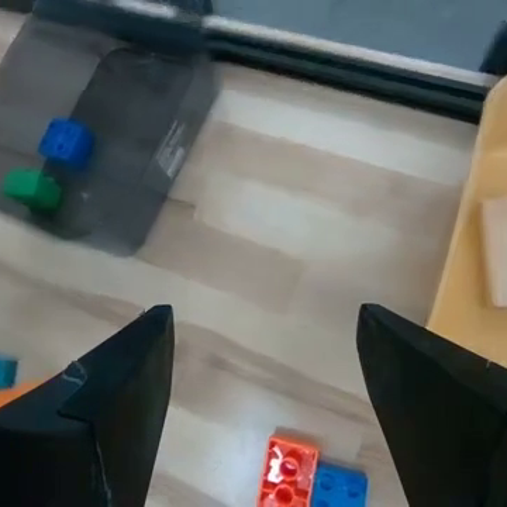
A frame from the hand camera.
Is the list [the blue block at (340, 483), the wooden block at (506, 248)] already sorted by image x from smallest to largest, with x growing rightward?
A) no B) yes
B) yes
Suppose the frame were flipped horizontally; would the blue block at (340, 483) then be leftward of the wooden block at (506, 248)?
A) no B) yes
A) no
